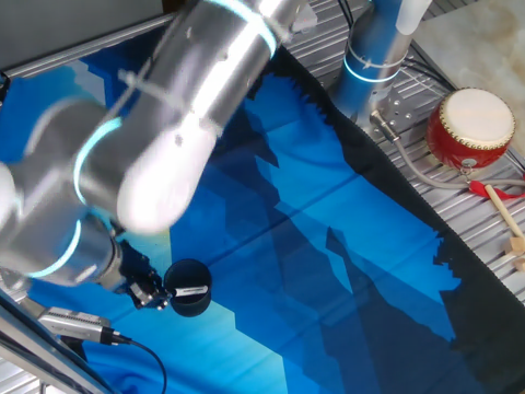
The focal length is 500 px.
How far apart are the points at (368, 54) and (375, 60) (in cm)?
2.1
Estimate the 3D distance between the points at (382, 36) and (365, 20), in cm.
4.8
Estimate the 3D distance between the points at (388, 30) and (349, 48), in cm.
12.2
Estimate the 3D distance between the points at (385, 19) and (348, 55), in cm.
14.7
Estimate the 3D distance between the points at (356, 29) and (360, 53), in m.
0.049
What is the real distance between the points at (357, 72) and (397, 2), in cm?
20.7
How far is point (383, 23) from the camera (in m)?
0.955
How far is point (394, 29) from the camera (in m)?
0.955
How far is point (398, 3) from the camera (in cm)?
89.3
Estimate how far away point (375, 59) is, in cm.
102.8
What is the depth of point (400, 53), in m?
1.022
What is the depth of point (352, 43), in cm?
104.8
